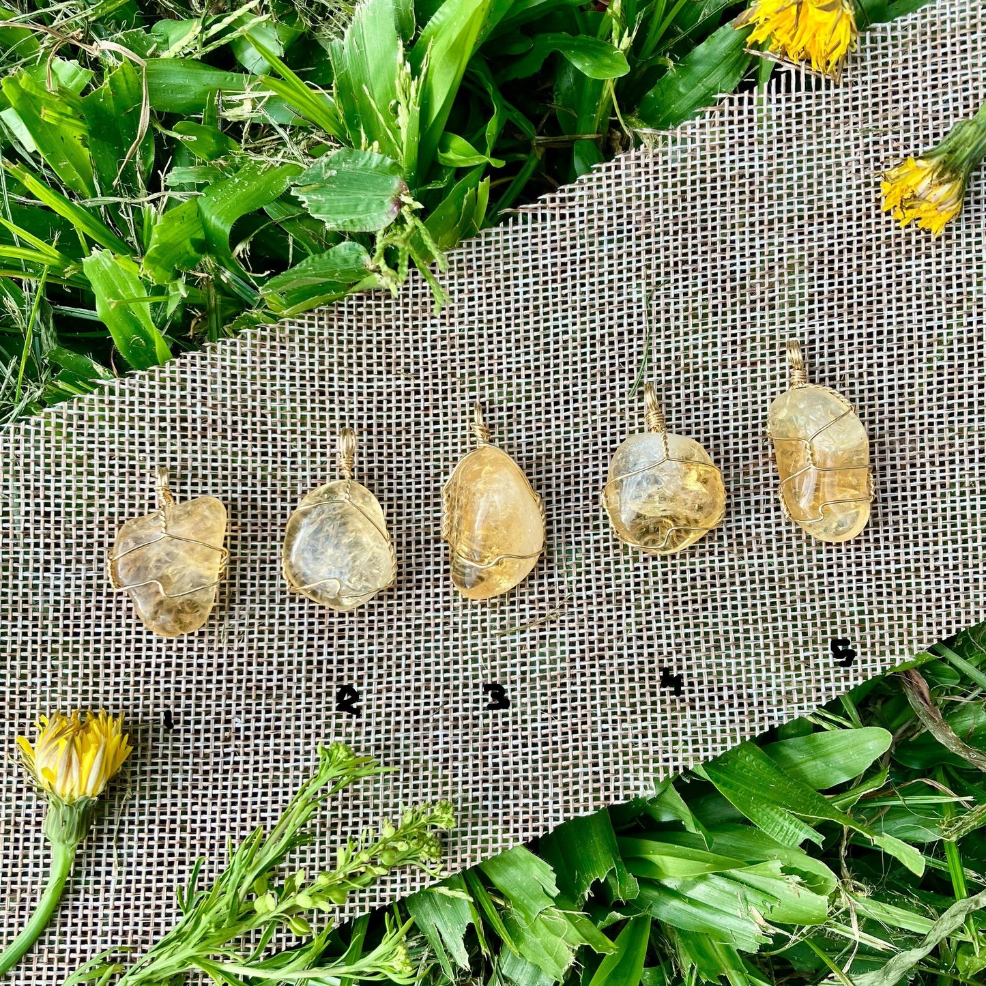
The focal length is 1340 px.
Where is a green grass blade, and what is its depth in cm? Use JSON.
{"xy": [829, 755], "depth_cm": 28.1}
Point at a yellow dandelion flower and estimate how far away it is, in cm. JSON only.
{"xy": [76, 755], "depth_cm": 26.4}
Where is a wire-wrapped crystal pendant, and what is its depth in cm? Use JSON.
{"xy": [820, 458], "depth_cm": 26.7}
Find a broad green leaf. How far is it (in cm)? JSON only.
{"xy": [788, 802], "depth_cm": 27.6}
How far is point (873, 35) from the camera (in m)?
0.273
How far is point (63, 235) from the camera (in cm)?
29.5
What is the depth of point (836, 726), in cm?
28.8
